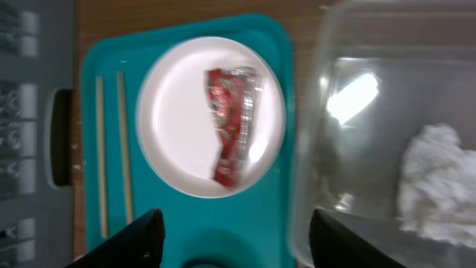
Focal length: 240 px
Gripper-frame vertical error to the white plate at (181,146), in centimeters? The gripper's vertical error to the white plate at (181,146), expressed in its own frame, is 7.1 cm down.
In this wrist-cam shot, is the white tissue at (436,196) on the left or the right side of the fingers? Right, as far as I can tell.
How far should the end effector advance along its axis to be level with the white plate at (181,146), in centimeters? I'd say 19.9 cm.
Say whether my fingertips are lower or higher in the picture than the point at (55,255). The fingertips are higher in the picture.
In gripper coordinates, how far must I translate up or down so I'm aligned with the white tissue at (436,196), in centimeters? The gripper's vertical error to the white tissue at (436,196), expressed in its own frame, is 6.1 cm down.
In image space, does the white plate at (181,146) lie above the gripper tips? Yep.
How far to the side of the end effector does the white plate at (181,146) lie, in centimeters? 7.1 cm to the left to line up with the white plate at (181,146).
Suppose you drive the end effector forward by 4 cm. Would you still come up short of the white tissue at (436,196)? Yep.
